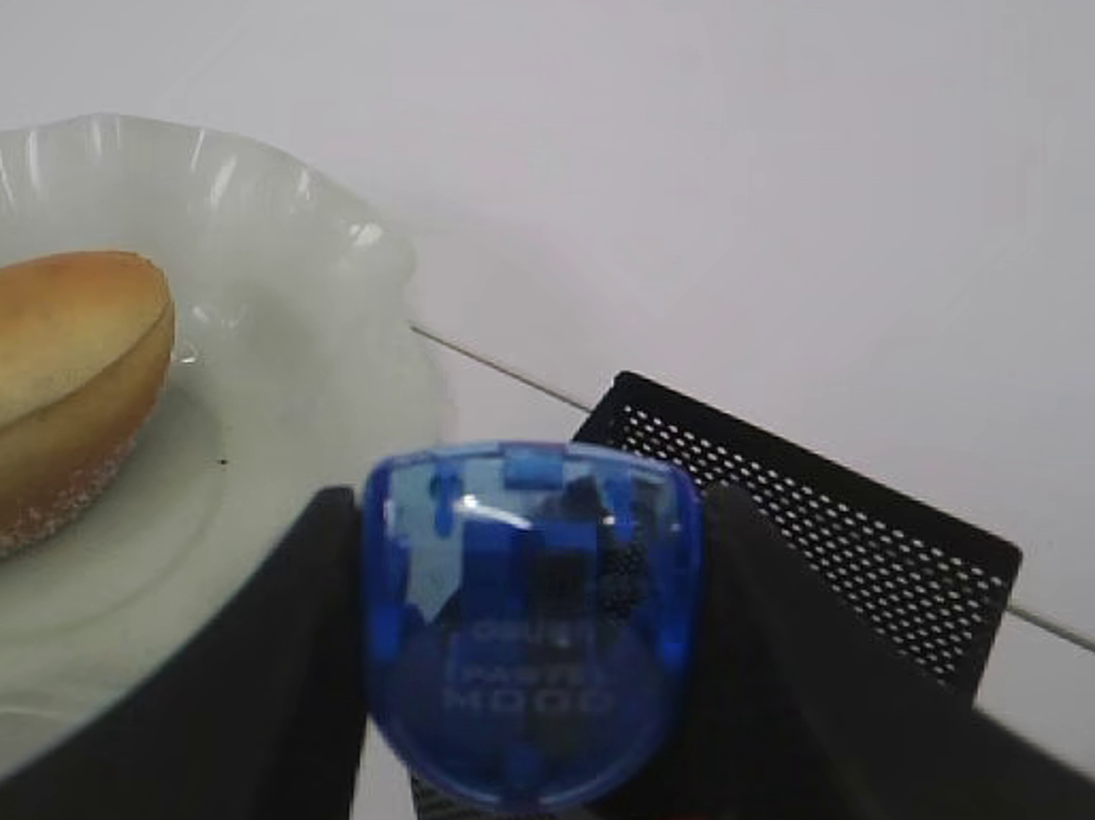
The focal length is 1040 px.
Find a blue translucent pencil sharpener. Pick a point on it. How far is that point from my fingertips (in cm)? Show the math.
Where the fingertips would meet: at (522, 515), depth: about 12.1 cm
Blue translucent pencil sharpener: at (531, 569), depth: about 10.2 cm
Ahead = object depth - fingertip depth = 10.2 - 12.1 = -1.9 cm
Right of the fingertips: about 0.1 cm
Down from the fingertips: about 0.1 cm
Straight-line distance = sqrt(ahead^2 + right^2 + down^2) = sqrt((-1.9)^2 + 0.1^2 + 0.1^2) = 1.9 cm
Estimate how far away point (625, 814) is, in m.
0.131
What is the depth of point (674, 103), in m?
0.445
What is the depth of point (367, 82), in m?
0.461
